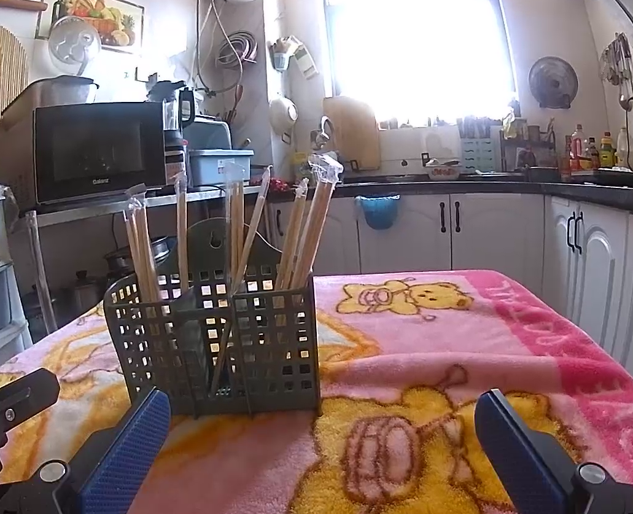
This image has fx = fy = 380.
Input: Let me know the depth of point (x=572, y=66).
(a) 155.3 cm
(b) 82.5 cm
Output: (a)
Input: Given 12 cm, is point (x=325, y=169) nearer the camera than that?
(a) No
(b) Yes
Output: (a)
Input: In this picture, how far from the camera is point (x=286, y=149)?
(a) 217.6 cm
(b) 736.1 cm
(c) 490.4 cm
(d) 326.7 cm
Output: (a)
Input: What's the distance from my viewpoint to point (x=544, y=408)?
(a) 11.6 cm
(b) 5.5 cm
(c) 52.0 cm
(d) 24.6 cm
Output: (d)
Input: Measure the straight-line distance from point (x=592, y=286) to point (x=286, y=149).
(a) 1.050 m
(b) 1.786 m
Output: (b)
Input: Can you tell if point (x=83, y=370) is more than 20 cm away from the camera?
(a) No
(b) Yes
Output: (b)
